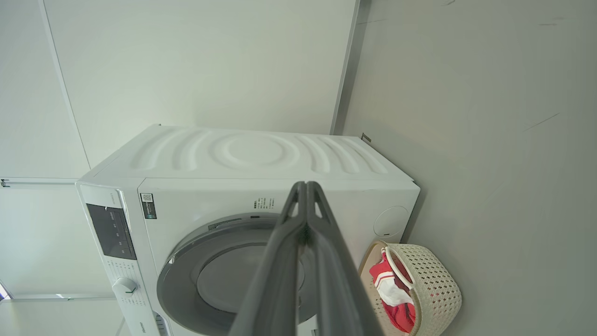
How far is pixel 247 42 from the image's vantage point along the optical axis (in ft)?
2.235

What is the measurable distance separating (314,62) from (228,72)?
10.84 inches

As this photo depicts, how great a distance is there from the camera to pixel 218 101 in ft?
2.458

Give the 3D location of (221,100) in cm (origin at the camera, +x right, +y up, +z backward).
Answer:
(-25.3, 28.1, -74.8)

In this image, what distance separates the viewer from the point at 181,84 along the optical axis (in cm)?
71.0

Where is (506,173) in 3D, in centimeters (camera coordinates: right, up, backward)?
(28.3, 1.7, -30.2)

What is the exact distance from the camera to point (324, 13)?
71.6 cm

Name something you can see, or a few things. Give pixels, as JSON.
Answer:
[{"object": "machine", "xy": [260, 158]}]

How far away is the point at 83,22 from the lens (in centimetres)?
61.6

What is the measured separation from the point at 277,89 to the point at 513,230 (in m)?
0.696

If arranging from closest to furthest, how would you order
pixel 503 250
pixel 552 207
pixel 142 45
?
pixel 552 207 < pixel 503 250 < pixel 142 45

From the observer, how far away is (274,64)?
720 mm

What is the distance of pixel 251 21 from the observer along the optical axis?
0.676m

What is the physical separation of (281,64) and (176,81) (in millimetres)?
333

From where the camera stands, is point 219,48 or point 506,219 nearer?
point 506,219

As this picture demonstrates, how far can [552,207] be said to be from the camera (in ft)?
0.812

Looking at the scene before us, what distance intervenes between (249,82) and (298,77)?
6.33 inches

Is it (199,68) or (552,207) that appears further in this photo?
(199,68)
